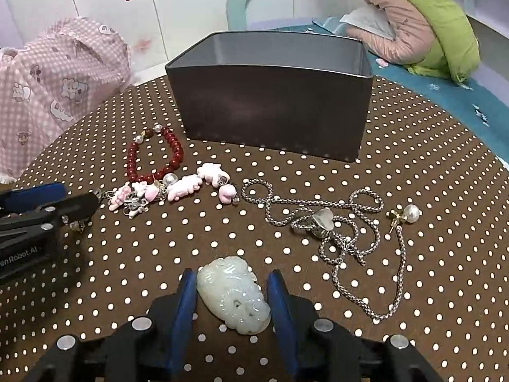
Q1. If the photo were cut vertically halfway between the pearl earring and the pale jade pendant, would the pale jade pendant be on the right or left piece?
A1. Left

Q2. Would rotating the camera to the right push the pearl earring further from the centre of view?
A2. No

